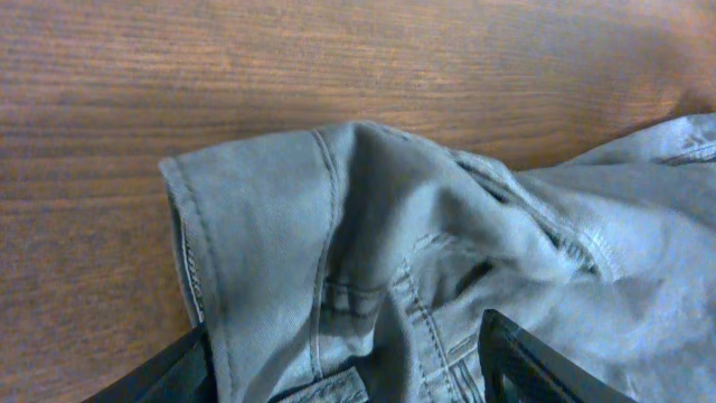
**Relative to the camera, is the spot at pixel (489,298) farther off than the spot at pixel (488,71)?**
No

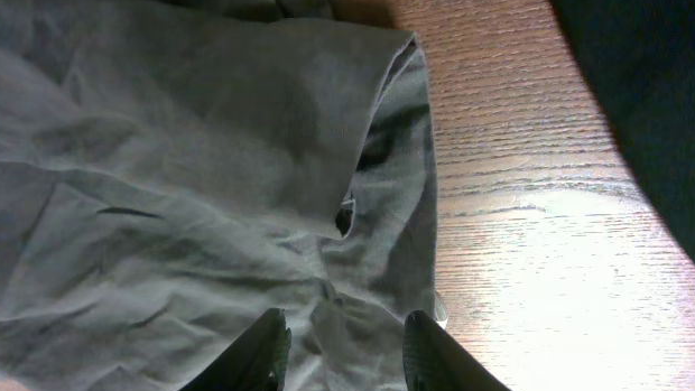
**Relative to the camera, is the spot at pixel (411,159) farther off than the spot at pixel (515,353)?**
No

